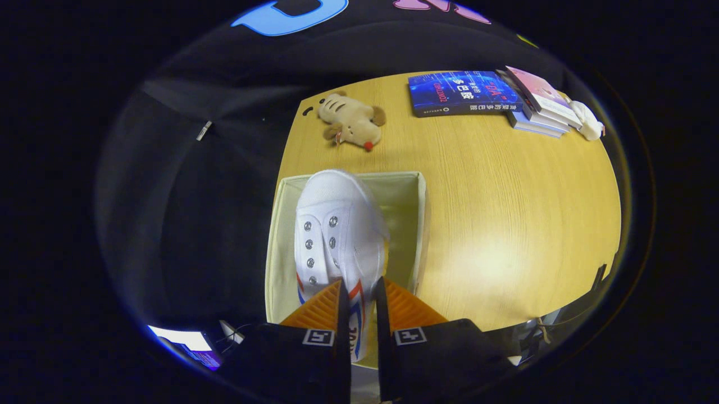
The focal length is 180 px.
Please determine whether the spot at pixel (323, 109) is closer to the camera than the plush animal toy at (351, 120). no
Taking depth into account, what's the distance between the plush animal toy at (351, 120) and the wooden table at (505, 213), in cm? approx. 38.6 centimetres
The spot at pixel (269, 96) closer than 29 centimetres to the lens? no
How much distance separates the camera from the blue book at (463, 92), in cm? approx. 29.4 centimetres
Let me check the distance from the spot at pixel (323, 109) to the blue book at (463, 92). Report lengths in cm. approx. 36.7 centimetres
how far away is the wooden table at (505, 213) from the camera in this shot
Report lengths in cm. approx. 27.0 centimetres
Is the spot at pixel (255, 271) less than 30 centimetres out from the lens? no
